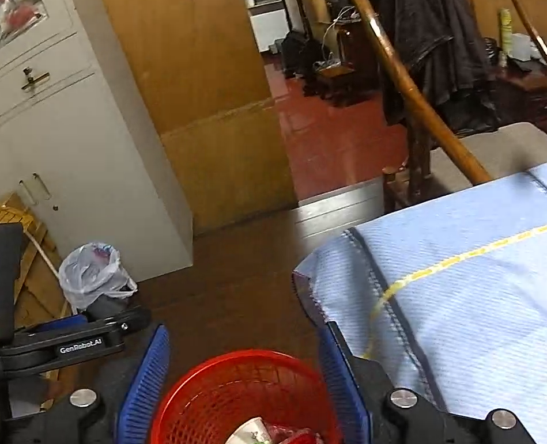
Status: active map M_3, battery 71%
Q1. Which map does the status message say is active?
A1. Map M_3

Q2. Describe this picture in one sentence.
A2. A gripper's view of a room shows a red container below, a light blue cloth-covered surface on the right, and a pale cabinet on the left.

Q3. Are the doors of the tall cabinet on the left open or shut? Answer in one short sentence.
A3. The cabinet doors are shut.

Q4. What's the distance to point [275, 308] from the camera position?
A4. 1.2 m

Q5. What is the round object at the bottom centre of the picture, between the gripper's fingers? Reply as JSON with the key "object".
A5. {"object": "red plastic basin"}

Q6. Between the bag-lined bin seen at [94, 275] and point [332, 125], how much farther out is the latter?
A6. 1.4 m

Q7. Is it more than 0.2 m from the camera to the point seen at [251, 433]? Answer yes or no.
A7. yes

